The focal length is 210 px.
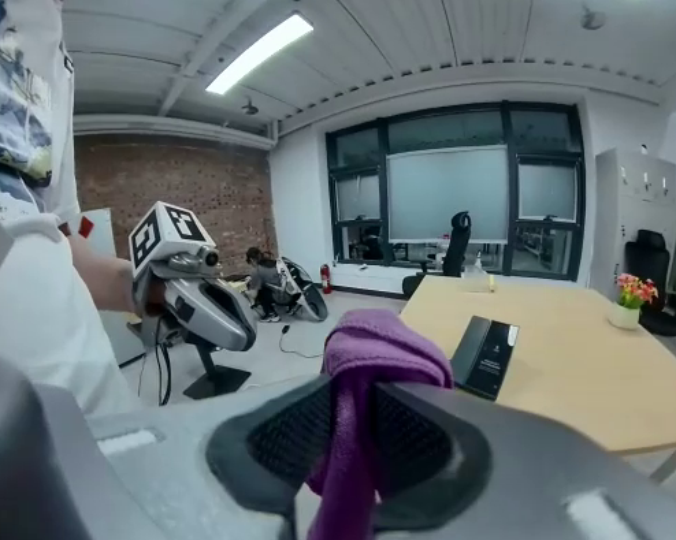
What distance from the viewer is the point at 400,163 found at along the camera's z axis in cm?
253.1

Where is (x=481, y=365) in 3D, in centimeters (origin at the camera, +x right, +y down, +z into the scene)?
(28.1, 18.8, 33.2)

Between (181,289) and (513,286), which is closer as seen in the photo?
(181,289)

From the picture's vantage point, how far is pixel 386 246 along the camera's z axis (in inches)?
112.64

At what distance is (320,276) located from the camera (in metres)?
3.036

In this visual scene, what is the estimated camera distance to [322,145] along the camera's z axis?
2864 mm

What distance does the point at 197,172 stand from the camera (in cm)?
236.9

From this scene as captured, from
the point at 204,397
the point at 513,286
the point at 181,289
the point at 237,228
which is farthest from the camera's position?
the point at 237,228

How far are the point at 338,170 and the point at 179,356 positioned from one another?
3.035 metres

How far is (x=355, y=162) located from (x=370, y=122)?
0.608 metres

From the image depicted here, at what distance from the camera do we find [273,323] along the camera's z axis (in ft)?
7.225

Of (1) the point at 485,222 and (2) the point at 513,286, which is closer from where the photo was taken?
(2) the point at 513,286

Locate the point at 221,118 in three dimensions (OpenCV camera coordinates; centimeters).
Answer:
(-168.4, -216.4, 240.3)

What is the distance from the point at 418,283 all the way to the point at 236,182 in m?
2.890

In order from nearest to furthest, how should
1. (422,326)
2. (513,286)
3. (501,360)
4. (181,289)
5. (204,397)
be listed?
1. (181,289)
2. (501,360)
3. (422,326)
4. (513,286)
5. (204,397)

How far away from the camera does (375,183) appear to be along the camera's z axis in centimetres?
277.2

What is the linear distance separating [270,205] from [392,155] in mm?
2120

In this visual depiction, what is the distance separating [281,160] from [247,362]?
3.026 metres

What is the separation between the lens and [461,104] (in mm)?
1886

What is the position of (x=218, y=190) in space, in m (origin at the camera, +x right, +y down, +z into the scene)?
(-1.694, -1.124, 2.647)

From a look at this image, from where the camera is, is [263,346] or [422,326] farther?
[263,346]

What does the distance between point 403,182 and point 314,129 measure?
1.515 m

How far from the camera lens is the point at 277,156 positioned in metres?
3.183
